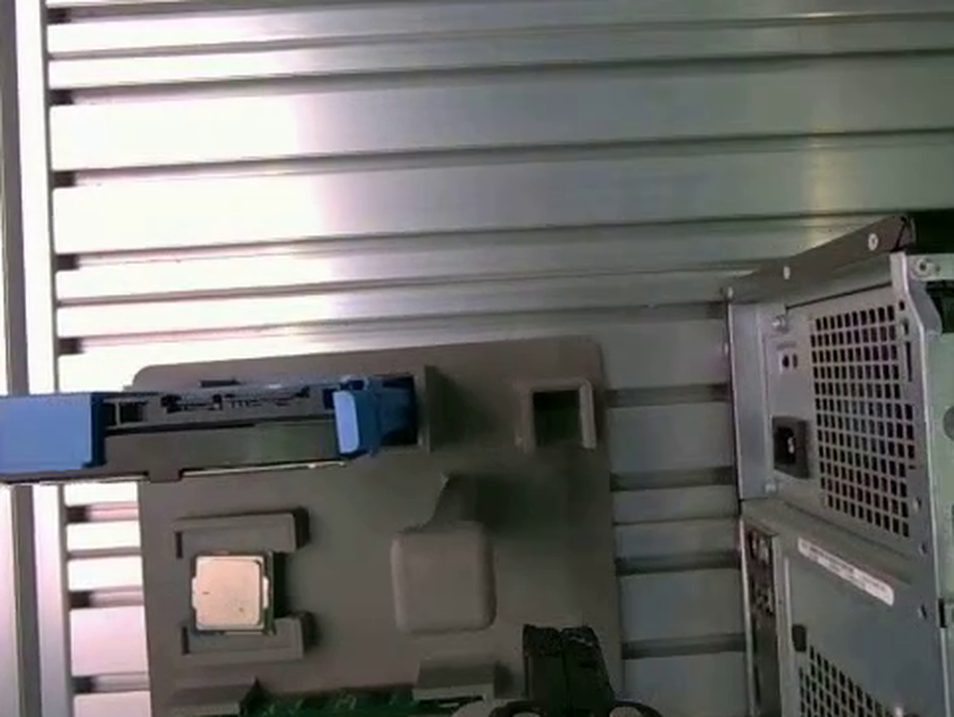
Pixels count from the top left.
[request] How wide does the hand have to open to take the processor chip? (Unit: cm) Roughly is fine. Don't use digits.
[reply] Three centimetres.
